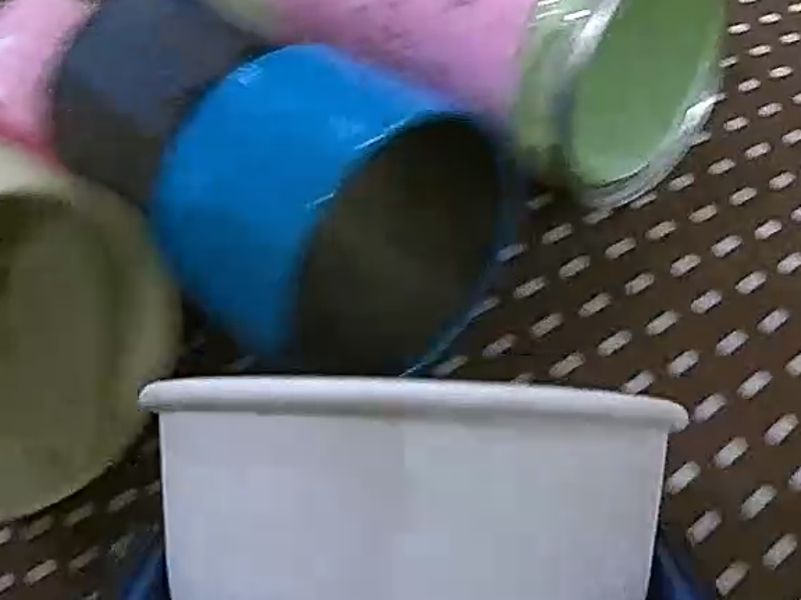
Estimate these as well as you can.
If an editor dragged the two together until they overlapped, respecting occlusion by depth, which of the white cup @ (408, 572) or the blue cup @ (346, 165) would stay fully visible? The white cup.
With only the camera's flash as light, would the white cup @ (408, 572) receive more flash light than the blue cup @ (346, 165)? Yes.
